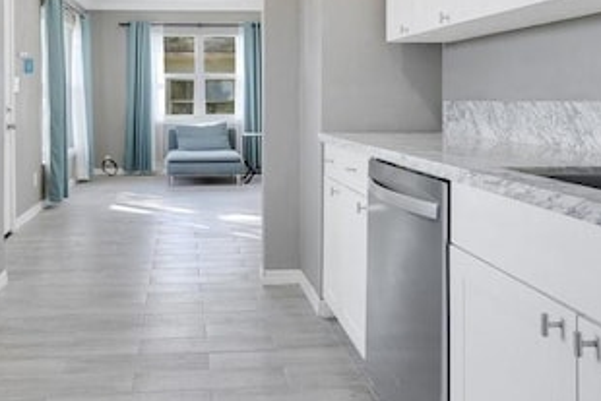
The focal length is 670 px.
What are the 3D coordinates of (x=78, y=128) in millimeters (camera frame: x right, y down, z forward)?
(-2911, -941, 8513)

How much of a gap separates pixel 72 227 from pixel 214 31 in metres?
5.05

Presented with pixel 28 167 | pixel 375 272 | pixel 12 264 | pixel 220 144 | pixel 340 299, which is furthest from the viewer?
pixel 220 144

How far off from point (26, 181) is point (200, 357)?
385 centimetres

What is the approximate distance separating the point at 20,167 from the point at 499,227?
17.1ft

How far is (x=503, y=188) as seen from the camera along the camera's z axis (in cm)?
146

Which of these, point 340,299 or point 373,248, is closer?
point 373,248

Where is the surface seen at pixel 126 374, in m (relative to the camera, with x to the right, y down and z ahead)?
(-0.69, 0.68, 2.68)

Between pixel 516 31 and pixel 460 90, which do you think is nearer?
pixel 516 31

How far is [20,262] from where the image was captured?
441 cm

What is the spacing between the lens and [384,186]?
85.2 inches

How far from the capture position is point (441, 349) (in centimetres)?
181

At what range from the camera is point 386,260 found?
86.0 inches

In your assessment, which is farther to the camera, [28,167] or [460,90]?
[28,167]

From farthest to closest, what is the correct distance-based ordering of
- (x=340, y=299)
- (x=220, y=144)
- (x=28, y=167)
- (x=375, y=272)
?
(x=220, y=144) > (x=28, y=167) > (x=340, y=299) > (x=375, y=272)

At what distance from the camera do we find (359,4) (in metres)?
3.29

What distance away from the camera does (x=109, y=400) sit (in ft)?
8.11

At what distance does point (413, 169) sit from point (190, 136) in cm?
729

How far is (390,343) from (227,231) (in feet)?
11.1

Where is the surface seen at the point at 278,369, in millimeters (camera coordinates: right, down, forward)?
(-96, 668, 2778)

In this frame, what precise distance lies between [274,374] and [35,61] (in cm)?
483

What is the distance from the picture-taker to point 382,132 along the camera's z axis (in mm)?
3344

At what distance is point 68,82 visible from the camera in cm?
778
